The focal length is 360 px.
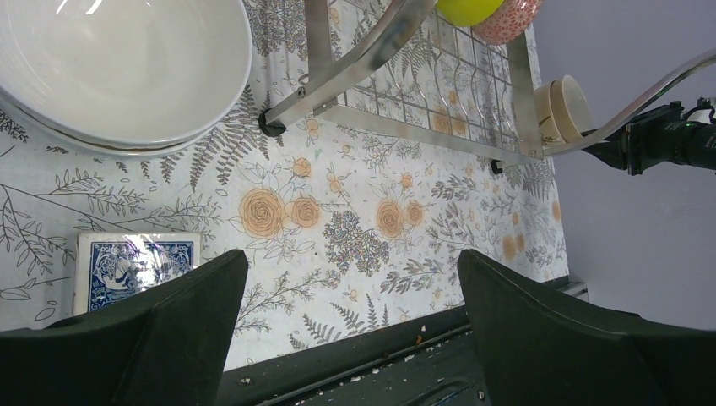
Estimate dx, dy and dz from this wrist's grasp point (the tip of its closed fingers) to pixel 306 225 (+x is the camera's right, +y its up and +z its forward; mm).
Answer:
(-44, 3, 167)

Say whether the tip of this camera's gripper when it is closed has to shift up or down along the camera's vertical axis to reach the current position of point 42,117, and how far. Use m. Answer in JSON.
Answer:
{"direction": "up", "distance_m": 0.054}

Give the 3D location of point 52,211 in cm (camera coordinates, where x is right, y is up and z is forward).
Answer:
(-17.5, -0.2, 20.4)

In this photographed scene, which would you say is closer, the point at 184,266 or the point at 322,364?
the point at 184,266

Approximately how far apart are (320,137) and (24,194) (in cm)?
21.3

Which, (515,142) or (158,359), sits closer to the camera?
(158,359)

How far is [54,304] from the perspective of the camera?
7.85 inches

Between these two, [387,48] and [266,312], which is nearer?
[387,48]

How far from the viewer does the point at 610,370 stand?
6.1 cm

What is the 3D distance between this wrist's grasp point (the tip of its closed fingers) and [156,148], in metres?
0.113

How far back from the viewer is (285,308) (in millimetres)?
293

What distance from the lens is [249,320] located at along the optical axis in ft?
0.889

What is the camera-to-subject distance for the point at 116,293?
0.204 m

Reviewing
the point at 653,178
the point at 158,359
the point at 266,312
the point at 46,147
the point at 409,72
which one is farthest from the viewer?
the point at 653,178

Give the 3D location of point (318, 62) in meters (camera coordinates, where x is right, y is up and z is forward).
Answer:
(-0.031, 0.110, 0.275)

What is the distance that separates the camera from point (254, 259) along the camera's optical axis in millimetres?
280

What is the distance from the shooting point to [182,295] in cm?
9.3

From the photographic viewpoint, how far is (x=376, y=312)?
357mm

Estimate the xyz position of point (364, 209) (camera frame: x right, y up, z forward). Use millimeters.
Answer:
(5, -2, 364)

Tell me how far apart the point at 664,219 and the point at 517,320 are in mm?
756

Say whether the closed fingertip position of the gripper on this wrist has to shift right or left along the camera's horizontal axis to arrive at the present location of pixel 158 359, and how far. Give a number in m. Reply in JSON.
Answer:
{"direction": "left", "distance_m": 0.044}

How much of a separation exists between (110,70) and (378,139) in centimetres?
25.0

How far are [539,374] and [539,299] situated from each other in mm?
17

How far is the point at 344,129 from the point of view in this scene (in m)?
0.362

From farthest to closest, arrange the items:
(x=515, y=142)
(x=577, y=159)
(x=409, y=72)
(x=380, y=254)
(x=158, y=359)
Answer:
(x=577, y=159) → (x=515, y=142) → (x=409, y=72) → (x=380, y=254) → (x=158, y=359)

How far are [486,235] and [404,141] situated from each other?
0.197m

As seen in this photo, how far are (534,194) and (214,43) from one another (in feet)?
1.940
